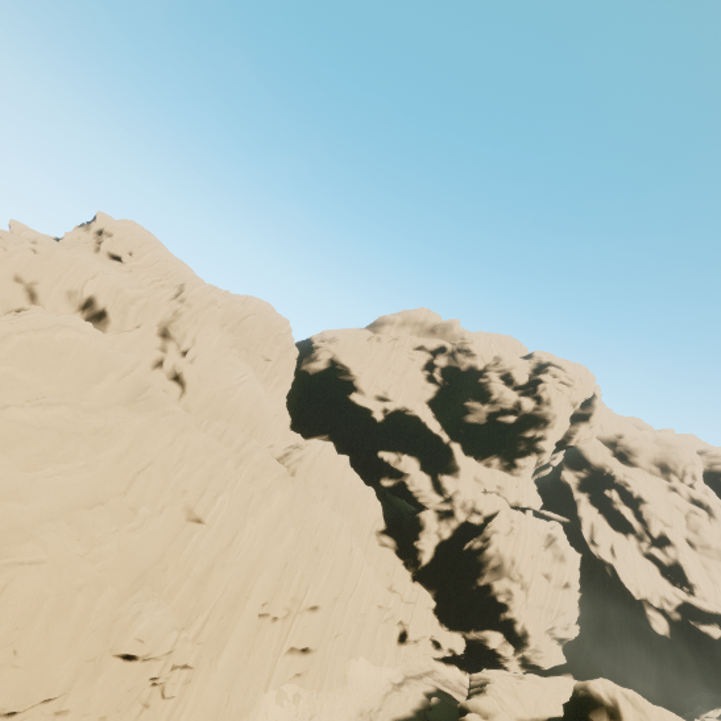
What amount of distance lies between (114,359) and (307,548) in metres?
18.7

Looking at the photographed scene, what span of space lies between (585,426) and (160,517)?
2101 inches

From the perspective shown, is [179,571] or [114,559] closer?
[114,559]

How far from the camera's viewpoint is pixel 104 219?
48904mm

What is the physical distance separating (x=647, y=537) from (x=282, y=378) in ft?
173

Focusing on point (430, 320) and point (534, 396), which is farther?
point (430, 320)

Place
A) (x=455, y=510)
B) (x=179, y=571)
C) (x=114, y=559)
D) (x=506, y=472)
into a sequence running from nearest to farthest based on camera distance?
1. (x=114, y=559)
2. (x=179, y=571)
3. (x=455, y=510)
4. (x=506, y=472)

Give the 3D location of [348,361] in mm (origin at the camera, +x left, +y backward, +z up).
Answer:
(1593, -57037, -230)

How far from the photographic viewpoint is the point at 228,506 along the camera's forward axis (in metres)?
25.1

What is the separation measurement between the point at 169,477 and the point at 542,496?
63609 mm

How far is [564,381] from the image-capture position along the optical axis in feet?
179

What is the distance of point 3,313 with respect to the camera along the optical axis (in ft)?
108

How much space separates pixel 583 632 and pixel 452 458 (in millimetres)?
25102

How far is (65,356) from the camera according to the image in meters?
20.9

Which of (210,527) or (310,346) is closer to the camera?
(210,527)

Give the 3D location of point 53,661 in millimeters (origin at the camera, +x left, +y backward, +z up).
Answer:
(9890, -13701, -9692)

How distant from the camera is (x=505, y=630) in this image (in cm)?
4455

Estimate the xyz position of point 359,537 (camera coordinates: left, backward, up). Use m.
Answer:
(0.12, -42.52, -17.74)

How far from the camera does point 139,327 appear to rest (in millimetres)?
39217

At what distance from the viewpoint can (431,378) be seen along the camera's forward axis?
199 ft

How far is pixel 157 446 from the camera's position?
915 inches

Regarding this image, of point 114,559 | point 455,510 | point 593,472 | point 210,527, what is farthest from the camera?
point 593,472

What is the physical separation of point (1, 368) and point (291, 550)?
63.2 feet
